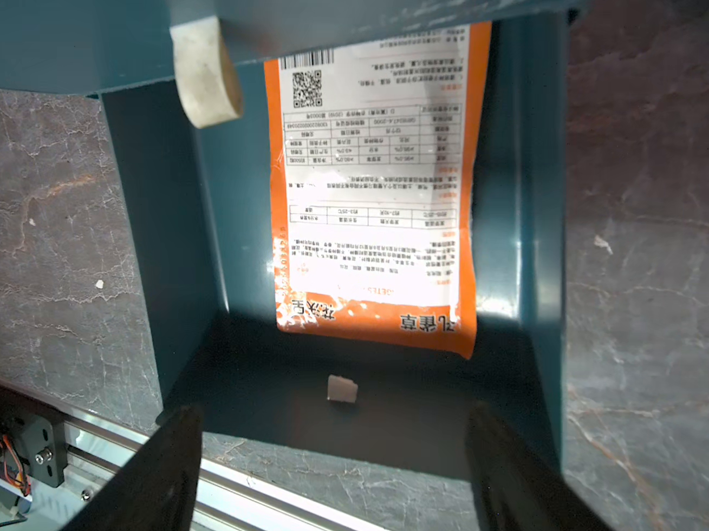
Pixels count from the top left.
Operator: Does the end effector have to travel left to line up with the white label seen at (372, 100)? (yes/no)
Robot: No
Operator: Would the white label seen at (372, 100) remain out ahead of the end effector after it moves 6 cm forward? (yes/no)
Robot: Yes
Operator: Gripper vs the white label seen at (372, 100) in the camera picture: move up or move down to point straight at it?
Robot: Up
